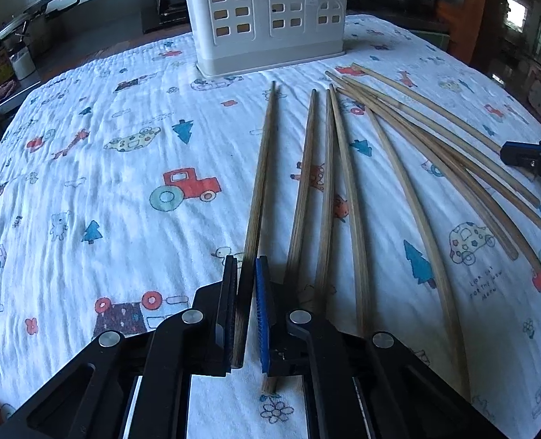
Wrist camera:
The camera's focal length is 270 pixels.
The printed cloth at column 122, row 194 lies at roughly 6.5in from the camera.
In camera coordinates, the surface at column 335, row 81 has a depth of 9.7in.
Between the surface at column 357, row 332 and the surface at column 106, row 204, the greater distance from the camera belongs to the surface at column 106, row 204.
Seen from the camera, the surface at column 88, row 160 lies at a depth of 7.3in.
